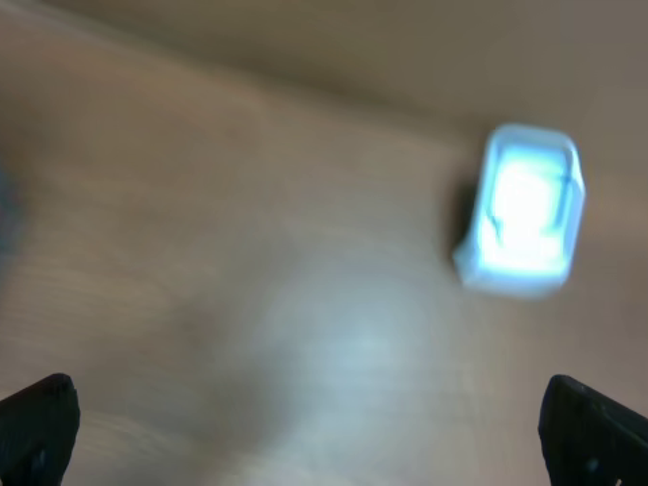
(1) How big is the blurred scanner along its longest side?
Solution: Around 0.170 m
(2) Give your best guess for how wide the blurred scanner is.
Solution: Around 0.101 m
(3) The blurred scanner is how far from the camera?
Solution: Around 0.405 m
